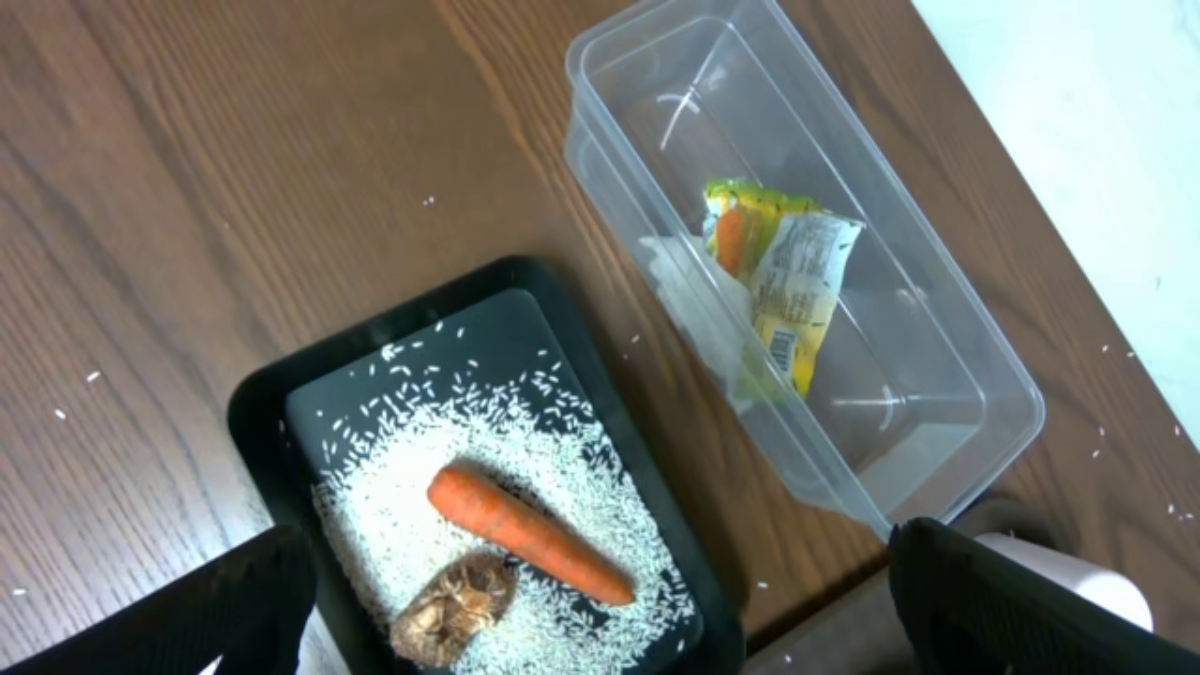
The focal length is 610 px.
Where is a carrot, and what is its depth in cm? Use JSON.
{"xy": [469, 499], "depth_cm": 33.2}
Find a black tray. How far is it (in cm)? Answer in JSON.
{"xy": [285, 467], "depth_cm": 33.6}
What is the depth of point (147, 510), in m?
0.325
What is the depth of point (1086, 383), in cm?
47.4
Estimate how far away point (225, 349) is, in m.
0.345
